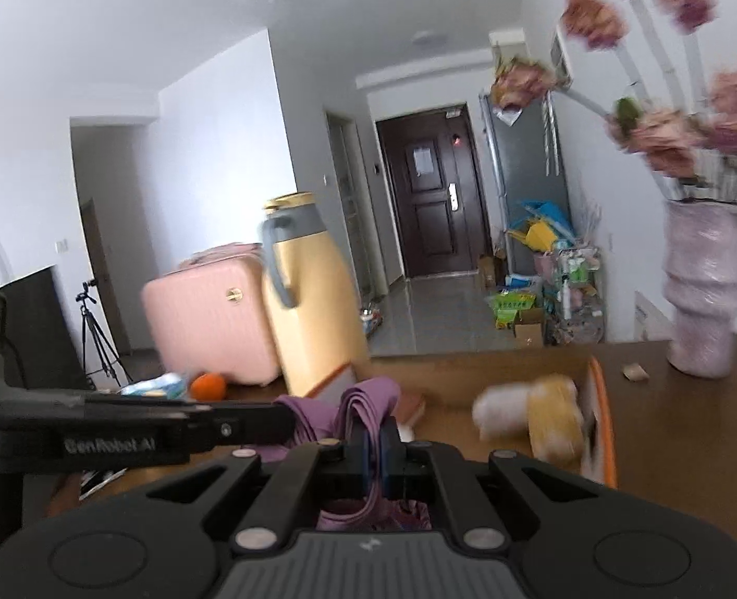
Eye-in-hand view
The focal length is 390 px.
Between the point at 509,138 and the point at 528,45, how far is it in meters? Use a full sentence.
Taking depth into account, the point at 528,45 and the point at 509,138 are 1.12 meters apart.

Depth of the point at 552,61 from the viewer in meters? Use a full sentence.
From the lens, the point at 552,61 is about 1.89 meters away.

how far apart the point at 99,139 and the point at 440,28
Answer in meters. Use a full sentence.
Measured point to point, the point at 99,139 and the point at 440,28 are 3.81 meters apart.

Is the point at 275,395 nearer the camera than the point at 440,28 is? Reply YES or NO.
YES.

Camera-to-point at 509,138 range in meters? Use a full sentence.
From the viewpoint of this photo, the point at 509,138 is 2.67 meters away.

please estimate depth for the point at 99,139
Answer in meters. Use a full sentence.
The distance between the lens and the point at 99,139 is 3.39 meters.

